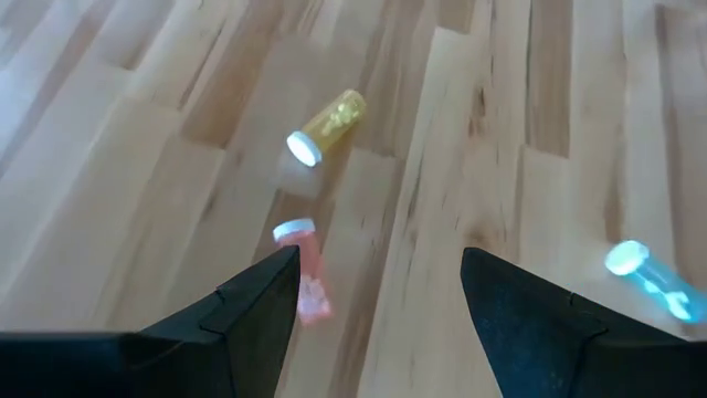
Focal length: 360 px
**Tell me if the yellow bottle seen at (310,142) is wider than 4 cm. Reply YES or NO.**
NO

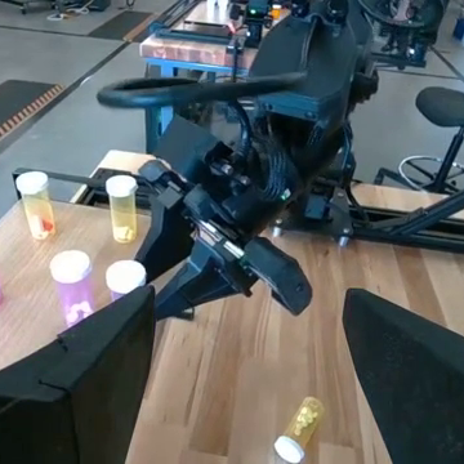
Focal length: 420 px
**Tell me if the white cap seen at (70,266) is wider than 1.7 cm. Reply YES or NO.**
YES

